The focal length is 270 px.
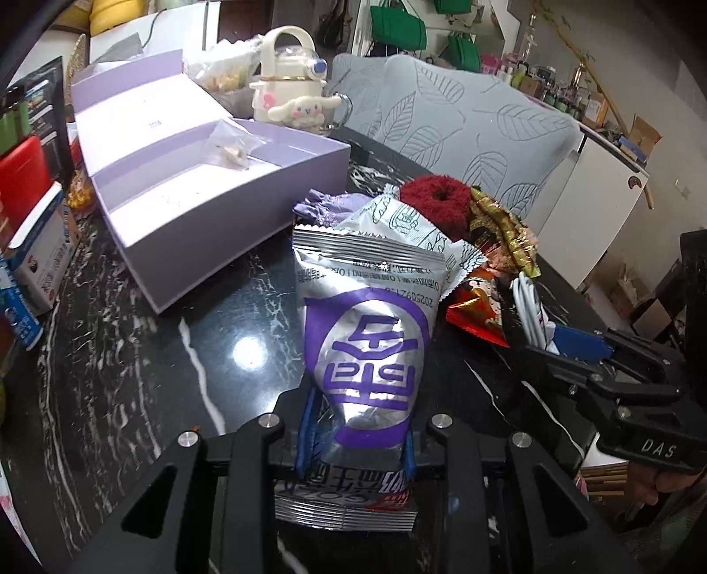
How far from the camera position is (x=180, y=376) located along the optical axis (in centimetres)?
13.1

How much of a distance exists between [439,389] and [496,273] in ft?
0.392

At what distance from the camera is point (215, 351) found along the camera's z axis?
5.77 inches

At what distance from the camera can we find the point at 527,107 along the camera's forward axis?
1.074ft

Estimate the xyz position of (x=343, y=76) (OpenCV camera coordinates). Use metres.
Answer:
(-0.033, -0.818, 0.750)

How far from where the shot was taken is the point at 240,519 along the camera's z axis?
41mm

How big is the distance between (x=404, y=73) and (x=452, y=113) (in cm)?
15.5

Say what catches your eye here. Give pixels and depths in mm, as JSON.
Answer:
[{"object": "lilac cloth", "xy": [327, 207], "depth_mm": 200}, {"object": "black marble table", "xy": [132, 361], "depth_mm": 129}, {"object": "open lilac box", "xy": [207, 186], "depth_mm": 264}, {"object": "Cinnamoroll bottle", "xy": [291, 97], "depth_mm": 258}]

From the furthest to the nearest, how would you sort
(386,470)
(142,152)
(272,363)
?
1. (142,152)
2. (272,363)
3. (386,470)

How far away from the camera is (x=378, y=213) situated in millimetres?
167

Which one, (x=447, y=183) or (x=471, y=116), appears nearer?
(x=447, y=183)

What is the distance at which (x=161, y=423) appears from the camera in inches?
4.36

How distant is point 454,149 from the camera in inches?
17.18

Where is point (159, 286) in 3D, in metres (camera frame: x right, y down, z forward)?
(-0.127, -0.008, 0.146)

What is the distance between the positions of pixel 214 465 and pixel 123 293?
18.0 centimetres

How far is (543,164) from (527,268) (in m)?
0.311

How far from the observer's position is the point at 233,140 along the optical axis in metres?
0.283

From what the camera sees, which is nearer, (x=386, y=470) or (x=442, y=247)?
(x=386, y=470)
